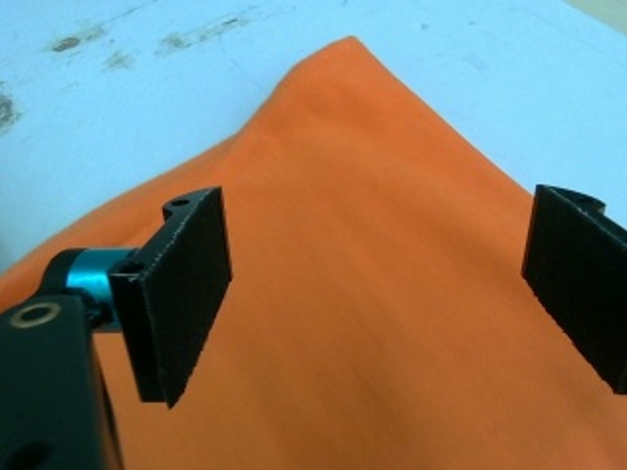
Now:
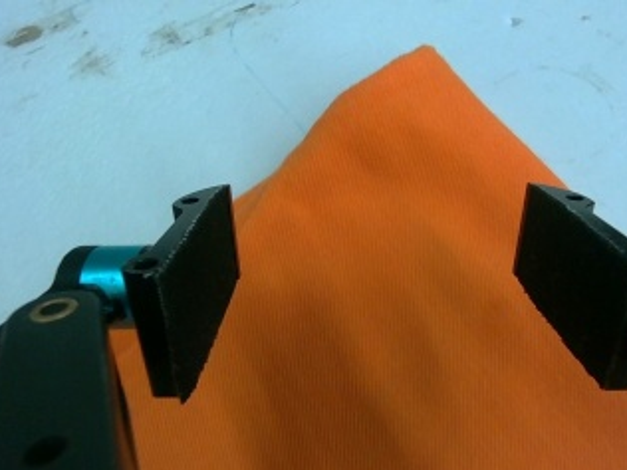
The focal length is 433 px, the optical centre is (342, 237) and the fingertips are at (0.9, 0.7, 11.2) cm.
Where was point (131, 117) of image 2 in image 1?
[149, 95]
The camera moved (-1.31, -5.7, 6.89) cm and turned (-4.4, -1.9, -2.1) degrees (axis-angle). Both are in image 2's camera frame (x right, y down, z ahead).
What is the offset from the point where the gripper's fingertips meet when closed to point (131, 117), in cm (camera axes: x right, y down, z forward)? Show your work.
In image 1: (149, 95)
Lens distortion: small
Corrected for the turn = (149, 95) rotated by (4.4, 1.9, 2.1) degrees = (167, 53)
Disparity in y = 53 - 117 = -64 px
Pixels from centre = 53 - 237 = -184 px
Depth = (focal length * move down - pixels from centre * move ahead) / disparity = (433 * (-5.7) - (-184) * 6.89) / (-64) = (-2468.1 - (-1267.76)) / (-64) = -1200.34 / (-64) = 18.8 cm
Right of the camera = (x - centre x) * depth / focal length = (131 - 342) * 18.8 / 433 = -9.2 cm
Down from the camera = (y - centre y) * depth / focal length = (117 - 237) * 18.8 / 433 = -5.2 cm
Offset = (right, down, depth) - fingertips = (-9.2, -5.2, 18.8) - (0.9, 0.7, 11.2) = (-10.1, -5.9, 7.6) cm
Between the fingers? no
